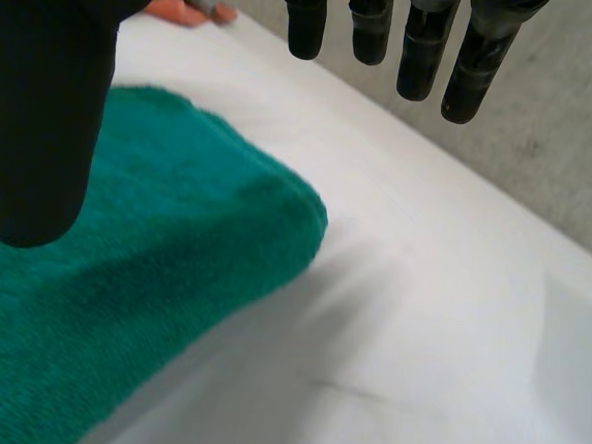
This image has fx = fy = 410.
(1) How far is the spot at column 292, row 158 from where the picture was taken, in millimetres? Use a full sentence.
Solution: The spot at column 292, row 158 sits 375 mm from the camera.
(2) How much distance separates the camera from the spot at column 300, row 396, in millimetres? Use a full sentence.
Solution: From where the picture was taken, the spot at column 300, row 396 is about 191 mm away.
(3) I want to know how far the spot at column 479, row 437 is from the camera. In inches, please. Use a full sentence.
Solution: From the lens, the spot at column 479, row 437 is about 8.6 in away.
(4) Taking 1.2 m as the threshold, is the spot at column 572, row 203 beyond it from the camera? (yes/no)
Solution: no
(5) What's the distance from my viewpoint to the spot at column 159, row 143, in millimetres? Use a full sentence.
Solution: Measured from the camera, the spot at column 159, row 143 is 239 mm away.
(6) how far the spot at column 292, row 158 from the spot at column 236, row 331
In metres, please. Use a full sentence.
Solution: The segment joining the spot at column 292, row 158 and the spot at column 236, row 331 has a length of 0.207 m.
